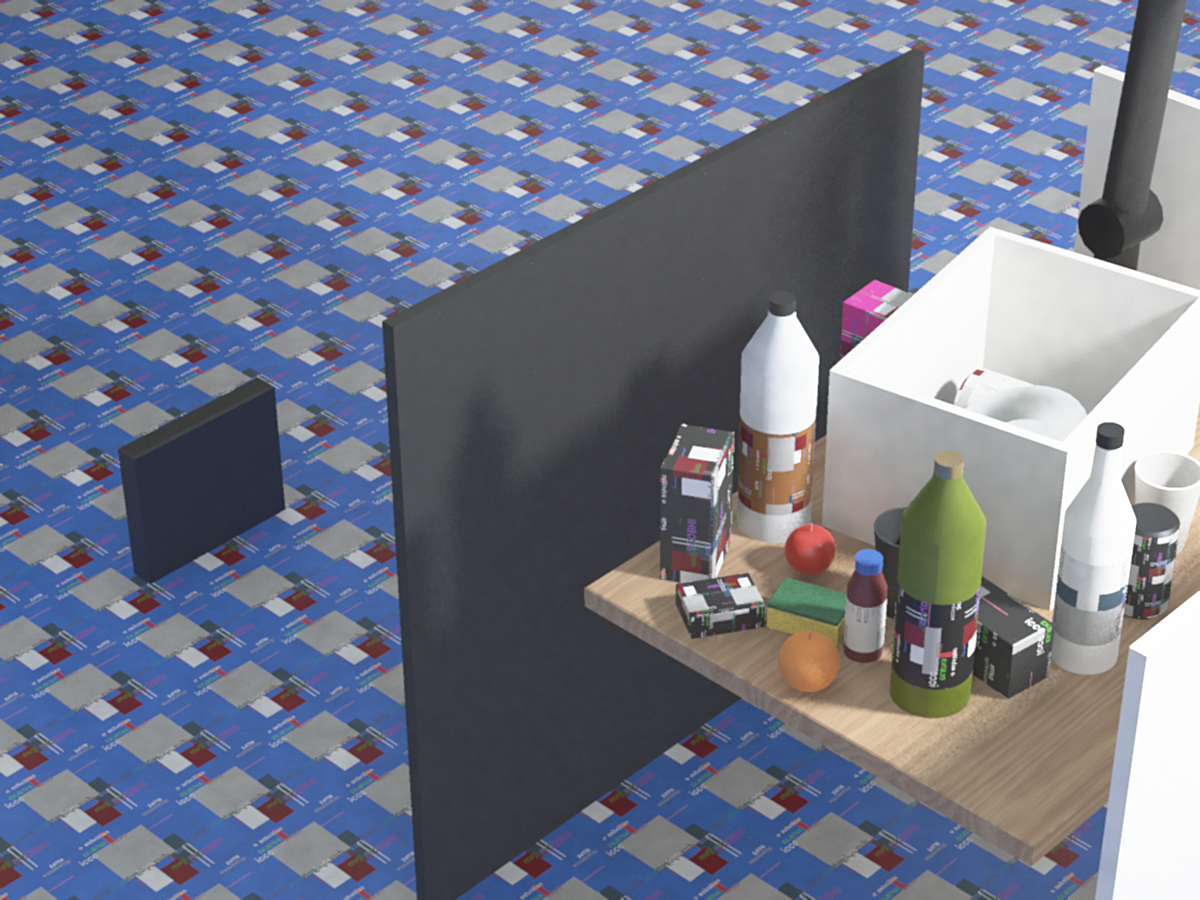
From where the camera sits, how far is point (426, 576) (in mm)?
3334

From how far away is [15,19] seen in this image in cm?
604.2

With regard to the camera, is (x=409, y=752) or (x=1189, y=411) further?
(x=409, y=752)

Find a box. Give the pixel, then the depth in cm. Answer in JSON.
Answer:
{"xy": [720, 605], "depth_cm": 298.4}

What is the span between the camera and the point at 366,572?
14.093 feet

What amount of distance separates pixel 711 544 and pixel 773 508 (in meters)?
0.117

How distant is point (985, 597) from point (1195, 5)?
3.493 m

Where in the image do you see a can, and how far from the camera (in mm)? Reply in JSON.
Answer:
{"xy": [1151, 561], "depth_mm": 2957}

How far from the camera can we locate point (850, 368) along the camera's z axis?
10.017ft

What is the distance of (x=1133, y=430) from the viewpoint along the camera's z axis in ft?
10.077

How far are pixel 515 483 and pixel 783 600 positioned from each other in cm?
53.3

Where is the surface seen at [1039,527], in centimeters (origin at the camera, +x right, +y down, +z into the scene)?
(49.4, 8.7, 297.2)

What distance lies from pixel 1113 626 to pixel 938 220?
2.438 m

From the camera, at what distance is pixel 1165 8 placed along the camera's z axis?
320.6 centimetres

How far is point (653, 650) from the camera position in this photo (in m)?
3.791

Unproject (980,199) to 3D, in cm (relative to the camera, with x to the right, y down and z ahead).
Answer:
(76.4, -50.3, 531.7)

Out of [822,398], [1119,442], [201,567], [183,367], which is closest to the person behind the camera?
[1119,442]

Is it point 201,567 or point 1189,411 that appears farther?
point 201,567

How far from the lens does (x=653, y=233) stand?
3.401 m
